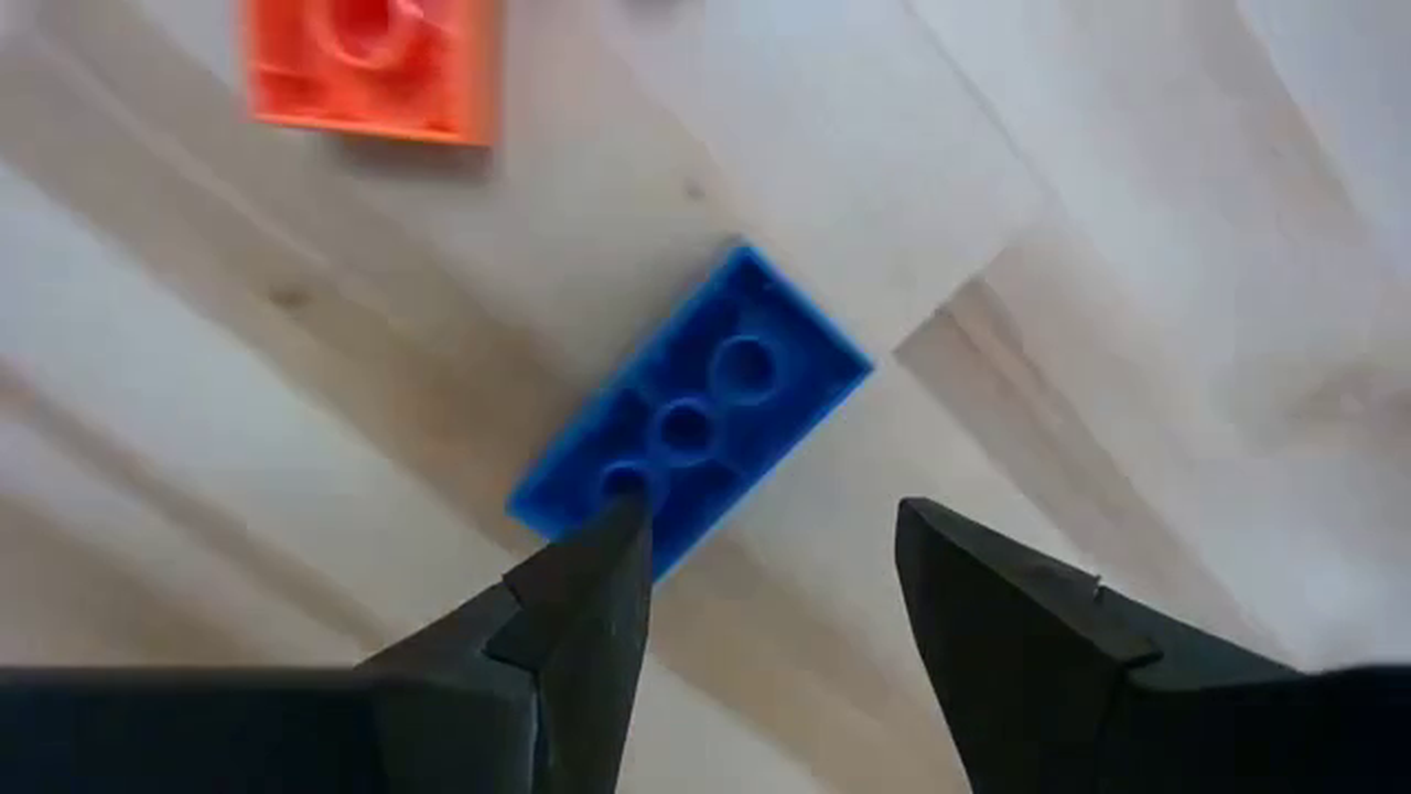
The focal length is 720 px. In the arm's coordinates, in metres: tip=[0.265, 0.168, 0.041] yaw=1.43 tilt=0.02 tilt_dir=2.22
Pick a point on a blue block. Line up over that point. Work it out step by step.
Blue block: at (695, 420)
Going straight down, the gripper lands at: (769, 454)
Offset right in the image ≈ -0.014 m
Offset up in the image ≈ 0.006 m
Image right, in the arm's axes = (cos(yaw), sin(yaw)) = (cos(1.43), sin(1.43)) = (0.140, 0.990)
Image up, in the arm's axes = (-sin(yaw), cos(yaw)) = (-0.990, 0.140)
Move = offset right * image right + offset up * image up = -0.014 * (0.140, 0.990) + 0.006 * (-0.990, 0.140) = (-0.008, -0.013) m
New position = tip + move = (0.265, 0.168) + (-0.008, -0.013) = (0.257, 0.155) m
Length of the move = sqrt((-0.008)^2 + (-0.013)^2) = 0.015 m
Lined up to begin with (within 0.02 m)? 0.015 < 0.02, so yes
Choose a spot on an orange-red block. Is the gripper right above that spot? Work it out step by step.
Orange-red block: at (371, 65)
Going straight down, the gripper lands at: (769, 454)
Offset right in the image ≈ -0.062 m
Offset up in the image ≈ 0.065 m
Image right, in the arm's axes = (cos(yaw), sin(yaw)) = (cos(1.43), sin(1.43)) = (0.140, 0.990)
Image up, in the arm's axes = (-sin(yaw), cos(yaw)) = (-0.990, 0.140)
Move = offset right * image right + offset up * image up = -0.062 * (0.140, 0.990) + 0.065 * (-0.990, 0.140) = (-0.073, -0.052) m
New position = tip + move = (0.265, 0.168) + (-0.073, -0.052) = (0.192, 0.116) m
Length of the move = sqrt((-0.073)^2 + (-0.052)^2) = 0.090 m
Lined up (within 0.02 m)? 0.090 >= 0.02, so no
